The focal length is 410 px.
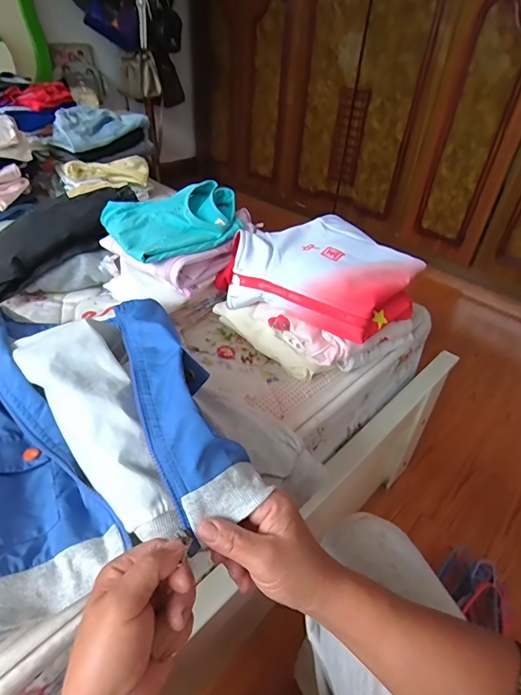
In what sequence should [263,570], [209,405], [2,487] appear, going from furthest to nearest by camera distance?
[209,405] → [2,487] → [263,570]

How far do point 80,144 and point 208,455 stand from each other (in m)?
0.879

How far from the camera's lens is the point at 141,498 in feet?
1.164

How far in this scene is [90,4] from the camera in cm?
182.8

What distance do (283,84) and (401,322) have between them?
2.337 meters

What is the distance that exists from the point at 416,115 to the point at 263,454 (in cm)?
221.4

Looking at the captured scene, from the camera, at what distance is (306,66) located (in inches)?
91.31

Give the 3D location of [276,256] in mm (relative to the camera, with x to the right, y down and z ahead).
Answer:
(24, -133, 594)

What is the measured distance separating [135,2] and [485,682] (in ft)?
8.425

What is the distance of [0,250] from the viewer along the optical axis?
701 millimetres

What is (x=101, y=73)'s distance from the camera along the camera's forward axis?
2133 mm

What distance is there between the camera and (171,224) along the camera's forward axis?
63.3cm

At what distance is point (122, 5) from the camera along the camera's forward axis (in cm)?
189.0

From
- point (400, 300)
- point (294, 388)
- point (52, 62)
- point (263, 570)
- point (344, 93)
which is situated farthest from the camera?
point (344, 93)

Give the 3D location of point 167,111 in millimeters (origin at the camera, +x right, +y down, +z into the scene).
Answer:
(-560, -1417, 2431)

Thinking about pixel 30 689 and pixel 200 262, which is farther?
pixel 200 262

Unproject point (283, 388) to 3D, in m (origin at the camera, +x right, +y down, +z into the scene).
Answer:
(0.032, 0.056, 0.566)

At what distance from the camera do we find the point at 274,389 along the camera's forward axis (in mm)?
562

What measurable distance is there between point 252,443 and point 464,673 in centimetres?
25.0

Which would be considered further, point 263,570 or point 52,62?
point 52,62

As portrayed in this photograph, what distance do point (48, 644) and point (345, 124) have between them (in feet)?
9.074

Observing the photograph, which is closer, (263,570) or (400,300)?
(263,570)

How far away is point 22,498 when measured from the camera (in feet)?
1.307
